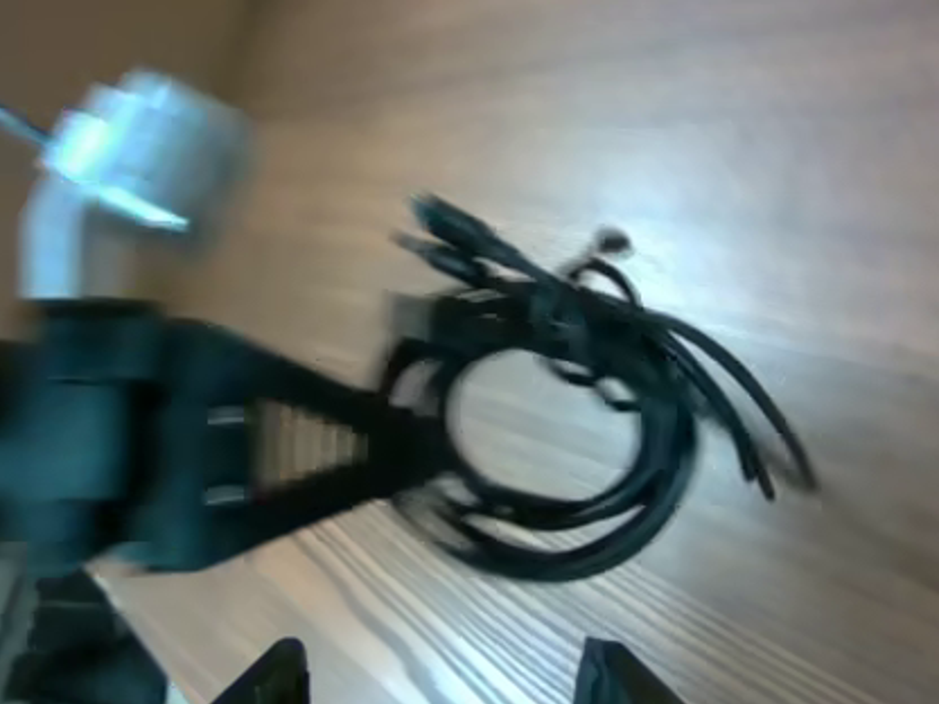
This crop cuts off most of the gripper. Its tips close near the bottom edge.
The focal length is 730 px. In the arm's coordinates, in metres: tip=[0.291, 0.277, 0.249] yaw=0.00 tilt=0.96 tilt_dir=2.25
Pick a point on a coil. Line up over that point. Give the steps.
Coil: at (569, 441)
Where the gripper would land: (904, 624)
Error right in the picture ≈ -0.151 m
Error up in the picture ≈ 0.094 m
Picture right, in the arm's axes = (cos(yaw), sin(yaw)) = (cos(0.00), sin(0.00)) = (1.000, 0.000)
Picture up, in the arm's axes = (-sin(yaw), cos(yaw)) = (0.000, 1.000)
Move = error right · picture right + error up · picture up = -0.151 · (1.000, 0.000) + 0.094 · (0.000, 1.000) = (-0.151, 0.094) m
New position = tip + move = (0.291, 0.277) + (-0.151, 0.094) = (0.140, 0.371) m
Length of the move = √((-0.151)² + 0.094²) = 0.178 m
Lined up already (within 0.02 m)? 0.178 ≥ 0.02, so no
